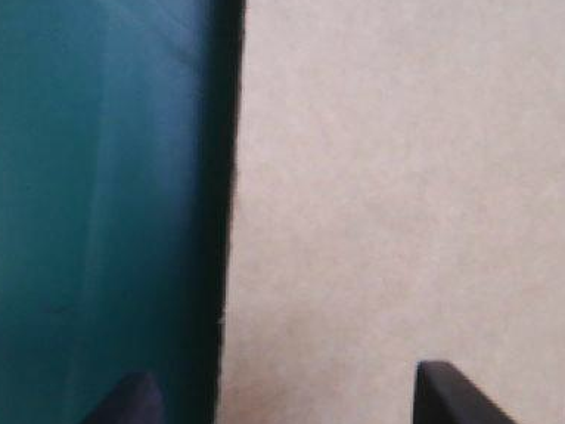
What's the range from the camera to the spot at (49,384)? 16.4cm
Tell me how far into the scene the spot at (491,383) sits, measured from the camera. 18.1cm
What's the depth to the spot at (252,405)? 16.0cm
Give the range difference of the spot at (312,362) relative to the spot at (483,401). 6.3cm
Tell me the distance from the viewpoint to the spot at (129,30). 16.0cm
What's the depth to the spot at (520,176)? 17.6cm
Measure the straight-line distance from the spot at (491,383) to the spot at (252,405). 6.2cm
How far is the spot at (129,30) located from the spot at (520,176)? 9.7cm
